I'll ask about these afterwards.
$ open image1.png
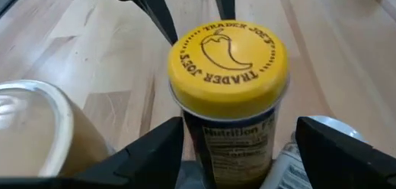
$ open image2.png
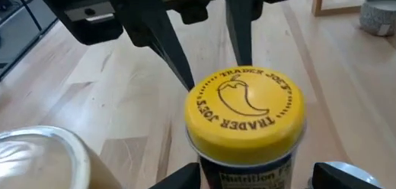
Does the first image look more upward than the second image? No
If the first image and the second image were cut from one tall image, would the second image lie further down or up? Up
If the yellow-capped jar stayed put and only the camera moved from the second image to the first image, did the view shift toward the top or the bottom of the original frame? The bottom
